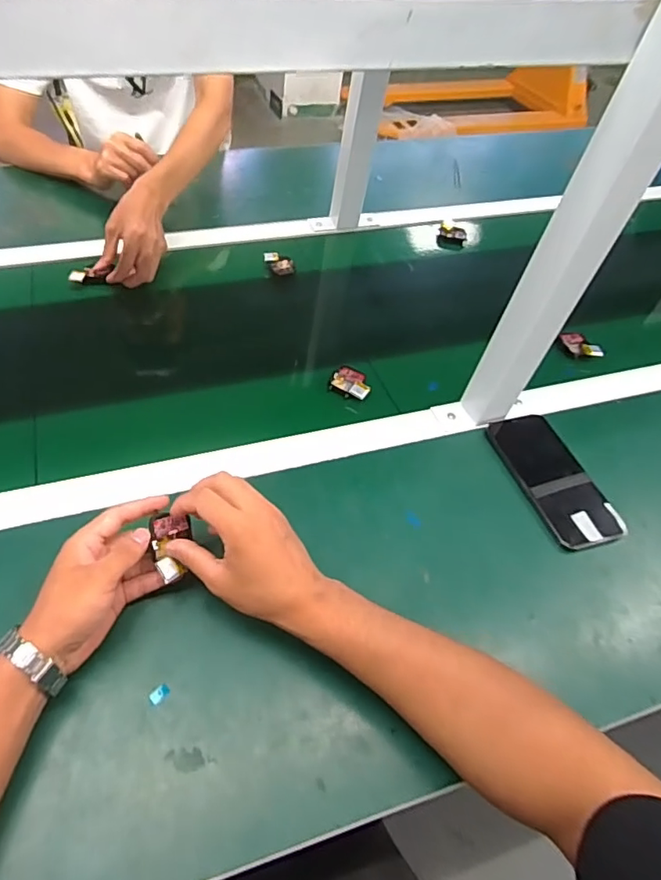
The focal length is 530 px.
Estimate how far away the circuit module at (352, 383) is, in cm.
65.8
